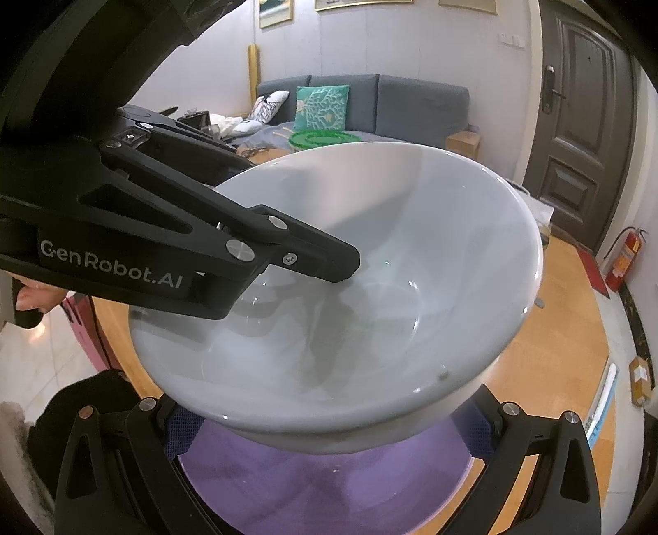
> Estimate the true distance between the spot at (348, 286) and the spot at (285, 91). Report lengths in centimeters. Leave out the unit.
222.7
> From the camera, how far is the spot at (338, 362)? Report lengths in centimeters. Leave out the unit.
9.4
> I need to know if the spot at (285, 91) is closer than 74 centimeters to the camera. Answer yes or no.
no
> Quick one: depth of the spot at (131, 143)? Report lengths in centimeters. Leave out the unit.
6.9
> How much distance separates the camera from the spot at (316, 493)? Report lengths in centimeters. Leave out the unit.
12.5
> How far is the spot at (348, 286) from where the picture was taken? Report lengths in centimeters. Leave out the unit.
11.4
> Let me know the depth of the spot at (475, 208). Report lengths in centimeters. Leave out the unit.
7.8
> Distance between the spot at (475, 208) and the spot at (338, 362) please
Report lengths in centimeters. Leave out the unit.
7.8
